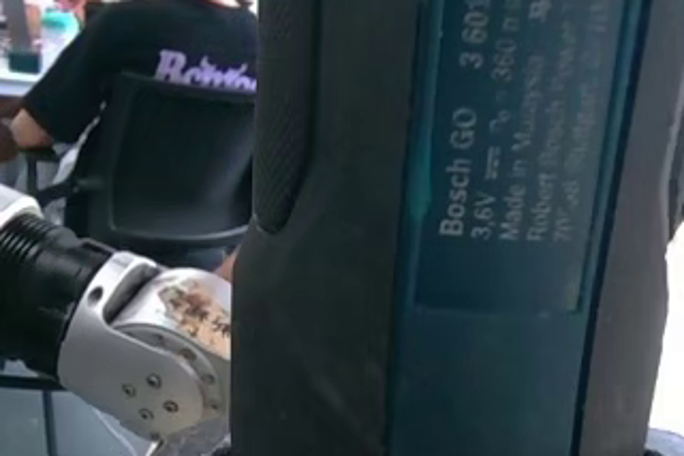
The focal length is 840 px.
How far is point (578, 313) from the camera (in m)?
0.064
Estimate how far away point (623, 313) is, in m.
0.065
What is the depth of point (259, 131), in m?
0.068
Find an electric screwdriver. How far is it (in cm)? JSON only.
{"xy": [490, 7], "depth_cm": 5.7}
